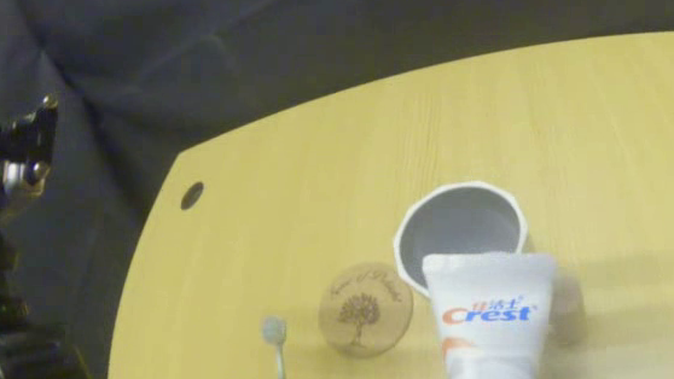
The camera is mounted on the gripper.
- Can you tell how far the point at [454, 234] is from the camera (cm)?
= 25.6
- Checking: how far is the point at [575, 73] from my camera right now (cm)?
= 38.6
- Compute the depth of the point at [457, 60] in camera coordinates. Answer in cm.
= 51.6
- Give me the difference in range between the point at [256, 167] and the point at [623, 120], the first being farther. Answer in cm.
= 27.5
- Camera-to-point at [169, 158] range (cm)?
= 83.6
